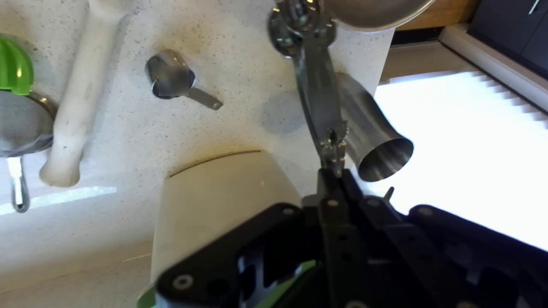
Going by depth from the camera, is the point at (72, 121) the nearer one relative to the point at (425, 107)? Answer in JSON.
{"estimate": true}
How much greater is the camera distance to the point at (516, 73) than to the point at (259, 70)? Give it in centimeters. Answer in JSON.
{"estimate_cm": 92.7}
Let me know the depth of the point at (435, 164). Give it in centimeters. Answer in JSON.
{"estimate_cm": 113.1}
